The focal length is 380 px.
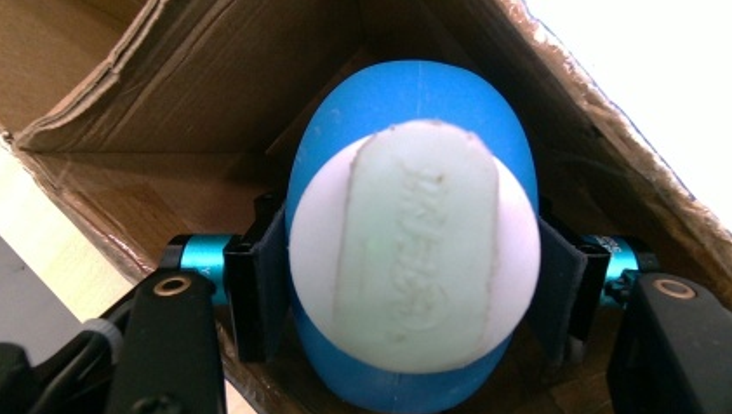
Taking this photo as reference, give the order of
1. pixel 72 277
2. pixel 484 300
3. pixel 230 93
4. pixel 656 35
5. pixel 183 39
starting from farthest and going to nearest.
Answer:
pixel 72 277, pixel 656 35, pixel 230 93, pixel 183 39, pixel 484 300

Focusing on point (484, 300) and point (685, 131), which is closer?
point (484, 300)

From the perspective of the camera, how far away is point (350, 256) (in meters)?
0.065

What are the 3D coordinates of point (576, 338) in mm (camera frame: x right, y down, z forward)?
(45, 28, 80)

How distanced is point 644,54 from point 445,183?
231mm

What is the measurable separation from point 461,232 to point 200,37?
7.8 cm

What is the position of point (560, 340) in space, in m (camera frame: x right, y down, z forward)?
(0.042, 0.029, 0.081)

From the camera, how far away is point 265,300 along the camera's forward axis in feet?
0.257

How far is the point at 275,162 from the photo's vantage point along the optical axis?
249 millimetres

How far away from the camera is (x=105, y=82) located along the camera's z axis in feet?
0.251

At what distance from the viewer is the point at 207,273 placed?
7.6 centimetres

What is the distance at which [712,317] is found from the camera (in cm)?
6.1

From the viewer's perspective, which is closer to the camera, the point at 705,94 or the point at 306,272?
the point at 306,272

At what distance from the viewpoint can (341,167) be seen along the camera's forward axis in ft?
0.215

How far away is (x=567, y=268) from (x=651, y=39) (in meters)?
0.215

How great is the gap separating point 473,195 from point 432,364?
31 mm

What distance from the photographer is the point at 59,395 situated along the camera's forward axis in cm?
5.7

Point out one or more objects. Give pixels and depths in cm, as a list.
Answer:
- bottle (414, 103): 7.5 cm
